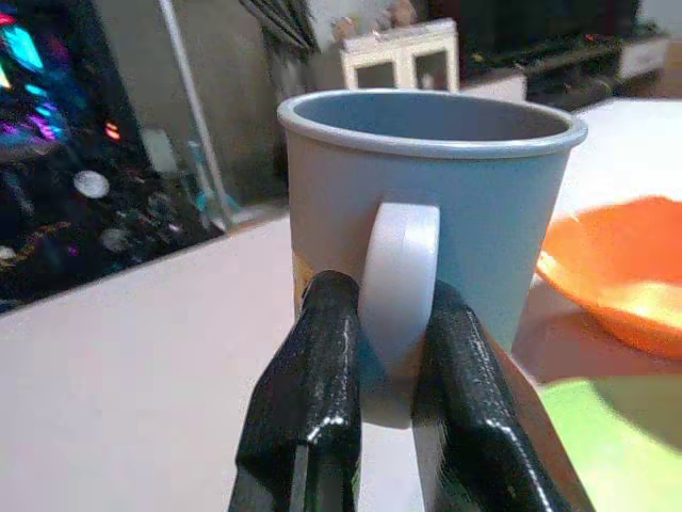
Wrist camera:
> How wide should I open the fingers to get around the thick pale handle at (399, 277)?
0.012 m
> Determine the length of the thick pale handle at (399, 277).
0.034 m
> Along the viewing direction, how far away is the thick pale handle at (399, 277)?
0.074 m
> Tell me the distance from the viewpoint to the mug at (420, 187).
0.090 m
